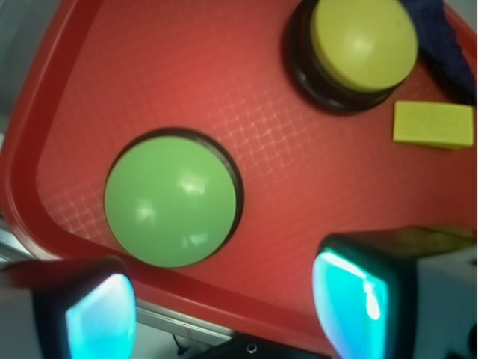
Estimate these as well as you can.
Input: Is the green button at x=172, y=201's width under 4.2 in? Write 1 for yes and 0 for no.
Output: 1
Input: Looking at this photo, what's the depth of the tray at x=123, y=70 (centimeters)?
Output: It's about 15.3 cm away.
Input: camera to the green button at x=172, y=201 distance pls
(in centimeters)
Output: It's roughly 12.5 cm from the lens.
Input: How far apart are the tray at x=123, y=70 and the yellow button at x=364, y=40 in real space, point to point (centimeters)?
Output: About 14.5 cm.
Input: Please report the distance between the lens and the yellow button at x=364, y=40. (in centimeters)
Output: It's about 13.2 cm away.
